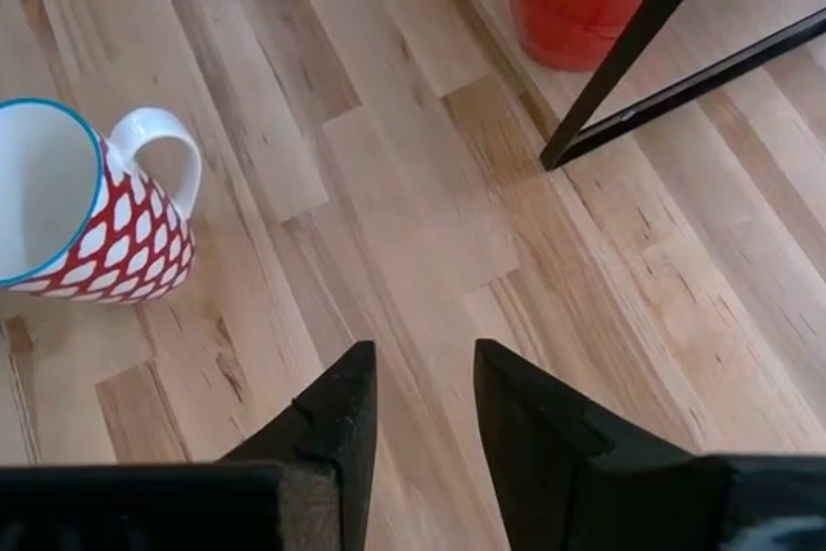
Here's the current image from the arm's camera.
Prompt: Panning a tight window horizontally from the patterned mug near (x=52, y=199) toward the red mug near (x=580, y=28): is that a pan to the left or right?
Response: right

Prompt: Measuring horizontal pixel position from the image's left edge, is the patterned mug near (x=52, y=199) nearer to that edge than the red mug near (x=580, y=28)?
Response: yes

